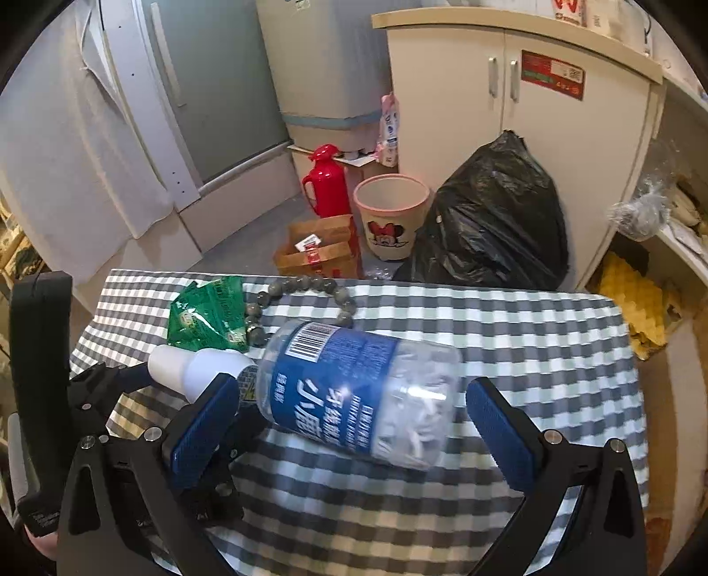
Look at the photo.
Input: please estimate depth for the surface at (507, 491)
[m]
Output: Looks like 0.103 m.
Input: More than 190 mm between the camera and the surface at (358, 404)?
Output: No.
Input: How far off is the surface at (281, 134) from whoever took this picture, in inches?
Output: Its depth is about 41.7 in.
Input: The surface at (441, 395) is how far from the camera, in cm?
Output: Roughly 10.0 cm from the viewpoint.
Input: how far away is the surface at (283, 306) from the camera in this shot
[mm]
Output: I'd say 208 mm.
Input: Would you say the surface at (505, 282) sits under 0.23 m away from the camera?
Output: No.
